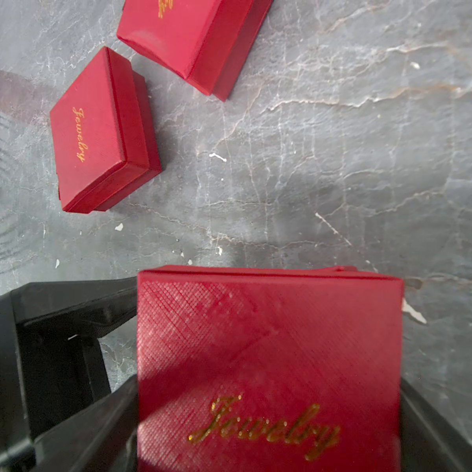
i need the depth for the small red box near (101,120)
0.181 m
If I want the fingers aimed exactly at the small red box near (101,120), how do I shift them without going forward?
left by 0.113 m, up by 0.073 m
